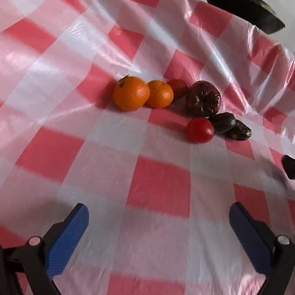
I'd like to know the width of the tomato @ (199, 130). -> 3.6 cm
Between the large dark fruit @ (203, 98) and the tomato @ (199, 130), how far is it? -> 5.5 cm
